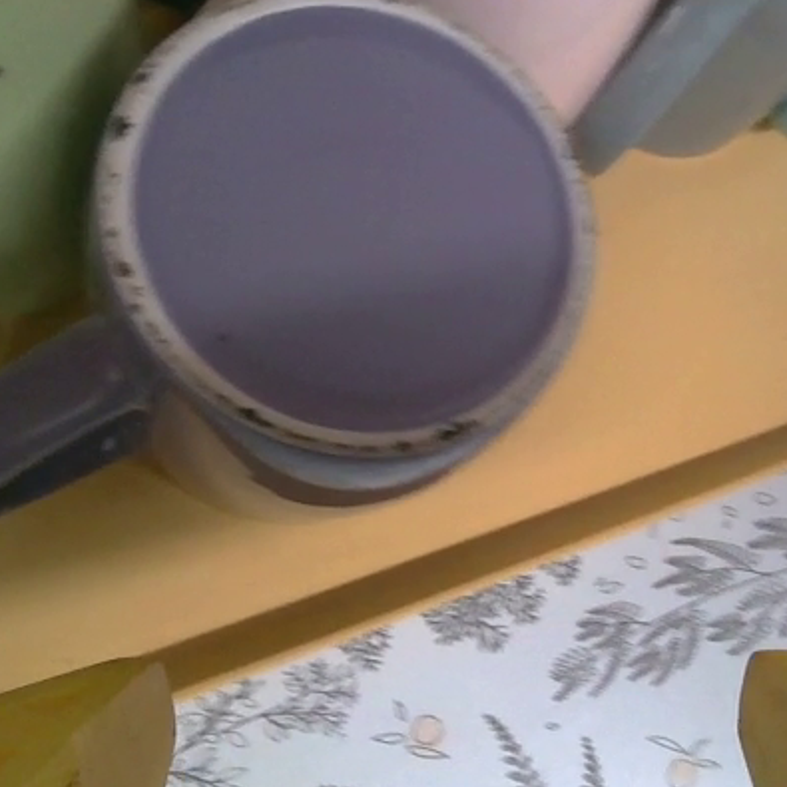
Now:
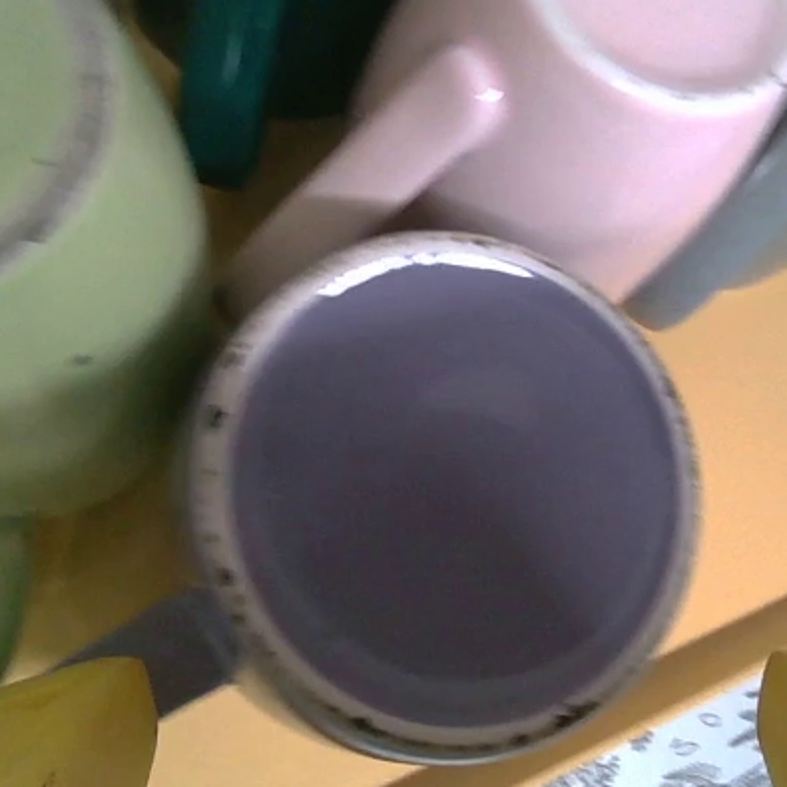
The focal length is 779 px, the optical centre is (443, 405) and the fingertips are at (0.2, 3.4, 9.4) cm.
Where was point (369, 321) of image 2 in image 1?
[279, 55]
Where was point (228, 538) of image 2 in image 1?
[129, 235]
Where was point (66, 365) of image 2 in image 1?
out of view
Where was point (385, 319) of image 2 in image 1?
[294, 55]
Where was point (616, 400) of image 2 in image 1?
[514, 156]
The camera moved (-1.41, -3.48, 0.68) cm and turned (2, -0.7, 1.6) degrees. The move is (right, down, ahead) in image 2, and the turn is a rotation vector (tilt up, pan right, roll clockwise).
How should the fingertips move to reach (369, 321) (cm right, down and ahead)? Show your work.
Match in image 1: (279, 55)
Lens distortion: small
Corrected for the turn = (279, 55) rotated by (-2, 0.7, -1.6) degrees = (282, 92)
Disparity in y = 92 − 321 = -229 px
Pixels from centre = 92 − 405 = -313 px
Depth = (focal length × move down − pixels from centre × move ahead) / disparity = (779 × (-3.48) − (-313) × 0.68) / (-229) = (-2710.92 − (-212.84)) / (-229) = -2498.08 / (-229) = 10.9 cm
Right of the camera = (x − centre x) × depth / focal length = (369 − 443) × 10.9 / 779 = -1.0 cm
Down from the camera = (y − centre y) × depth / focal length = (321 − 405) × 10.9 / 779 = -1.2 cm
From the fingertips = (right, down, depth) − fingertips = (-1.0, -1.2, 10.9) − (0.2, 3.4, 9.4) = (-1.2, -4.6, 1.5) cm
Would closing now pinch that exact spot? no
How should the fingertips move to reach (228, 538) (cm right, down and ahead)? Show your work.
Match in image 1: (129, 235)
Lens distortion: small
Corrected for the turn = (129, 235) rotated by (-2, 0.7, -1.6) degrees = (138, 273)
Disparity in y = 273 − 538 = -265 px
Pixels from centre = 273 − 405 = -132 px
Depth = (focal length × move down − pixels from centre × move ahead) / disparity = (779 × (-3.48) − (-132) × 0.68) / (-265) = (-2710.92 − (-89.76)) / (-265) = -2621.16 / (-265) = 9.9 cm
Right of the camera = (x − centre x) × depth / focal length = (228 − 443) × 9.9 / 779 = -2.7 cm
Down from the camera = (y − centre y) × depth / focal length = (538 − 405) × 9.9 / 779 = 1.7 cm
From the fingertips = (right, down, depth) − fingertips = (-2.7, 1.7, 9.9) − (0.2, 3.4, 9.4) = (-2.9, -1.7, 0.5) cm
Would closing now pinch that exact spot? maybe
